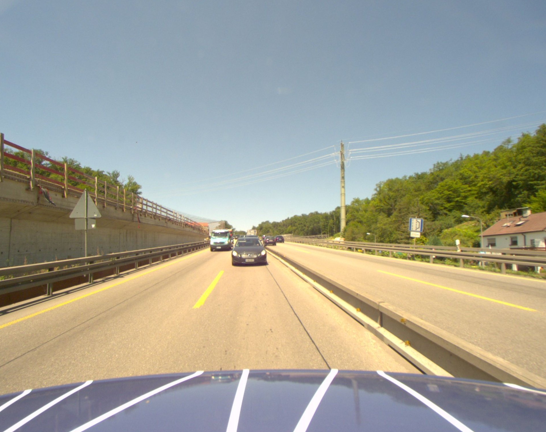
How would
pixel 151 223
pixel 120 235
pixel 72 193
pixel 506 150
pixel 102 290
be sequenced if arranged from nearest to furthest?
pixel 102 290
pixel 72 193
pixel 120 235
pixel 151 223
pixel 506 150

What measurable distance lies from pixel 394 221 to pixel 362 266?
251ft

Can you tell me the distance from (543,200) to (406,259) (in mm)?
47319

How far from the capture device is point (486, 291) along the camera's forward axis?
7740 millimetres

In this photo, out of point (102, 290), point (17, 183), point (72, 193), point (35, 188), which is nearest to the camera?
point (102, 290)

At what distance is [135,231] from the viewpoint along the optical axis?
22897 mm

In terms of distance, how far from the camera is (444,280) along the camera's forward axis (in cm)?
978

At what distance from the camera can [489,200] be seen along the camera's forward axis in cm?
8412

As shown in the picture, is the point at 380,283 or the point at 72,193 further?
the point at 72,193

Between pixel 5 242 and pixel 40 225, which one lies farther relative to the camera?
pixel 40 225

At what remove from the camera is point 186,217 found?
40075 millimetres

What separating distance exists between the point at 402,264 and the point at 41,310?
1536 cm

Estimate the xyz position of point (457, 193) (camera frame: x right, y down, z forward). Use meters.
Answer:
(54.25, -6.11, 85.33)

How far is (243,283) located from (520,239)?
4704 cm

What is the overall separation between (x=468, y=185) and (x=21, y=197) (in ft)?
332

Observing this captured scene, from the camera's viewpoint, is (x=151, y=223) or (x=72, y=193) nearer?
(x=72, y=193)

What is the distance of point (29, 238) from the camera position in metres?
11.0

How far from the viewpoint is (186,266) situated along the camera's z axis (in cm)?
1417

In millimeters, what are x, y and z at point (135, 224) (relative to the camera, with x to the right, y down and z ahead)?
(-11702, 764, 20990)

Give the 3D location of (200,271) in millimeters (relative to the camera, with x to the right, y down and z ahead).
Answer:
(-3611, 2691, 12196)

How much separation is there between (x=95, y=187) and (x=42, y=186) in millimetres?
3940

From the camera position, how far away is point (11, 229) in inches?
395

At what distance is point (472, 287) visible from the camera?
845cm
